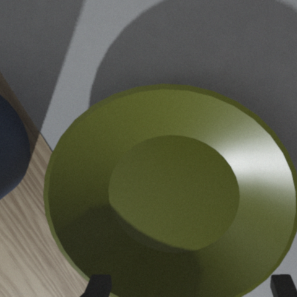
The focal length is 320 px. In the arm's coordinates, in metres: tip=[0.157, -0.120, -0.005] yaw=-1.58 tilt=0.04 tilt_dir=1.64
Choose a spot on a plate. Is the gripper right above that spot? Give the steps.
Plate: pixel (172, 194)
Where the gripper would land: (195, 201)
Error right in the image ≈ -0.015 m
Error up in the image ≈ 0.005 m
Image right, in the arm's axes = (cos(yaw), sin(yaw)) = (cos(-1.58), sin(-1.58)) = (-0.009, -1.000)
Image up, in the arm's axes = (-sin(yaw), cos(yaw)) = (1.000, -0.009)
Move = error right × image right + error up × image up = -0.015 × (-0.009, -1.000) + 0.005 × (1.000, -0.009) = (0.005, 0.015) m
Target = tip + move = (0.157, -0.120) + (0.005, 0.015) = (0.162, -0.105) m
Length of the move = √(0.005² + 0.015²) = 0.016 m
Lined up (within 0.02 m)? 0.016 < 0.02, so yes
